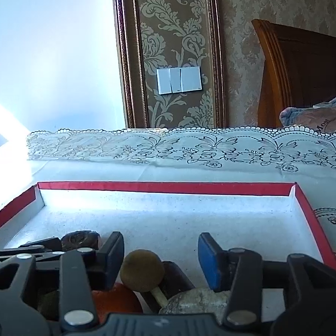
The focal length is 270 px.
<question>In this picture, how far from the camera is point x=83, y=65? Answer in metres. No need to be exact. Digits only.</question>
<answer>0.83</answer>
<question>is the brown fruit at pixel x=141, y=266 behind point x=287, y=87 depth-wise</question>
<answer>nope</answer>
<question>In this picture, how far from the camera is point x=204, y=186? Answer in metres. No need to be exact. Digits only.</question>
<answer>0.30</answer>
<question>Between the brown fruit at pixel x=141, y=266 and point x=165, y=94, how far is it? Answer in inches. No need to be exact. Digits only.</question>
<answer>33</answer>
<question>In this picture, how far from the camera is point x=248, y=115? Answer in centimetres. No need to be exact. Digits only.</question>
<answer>121</answer>
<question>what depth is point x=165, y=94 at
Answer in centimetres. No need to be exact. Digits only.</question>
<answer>95</answer>
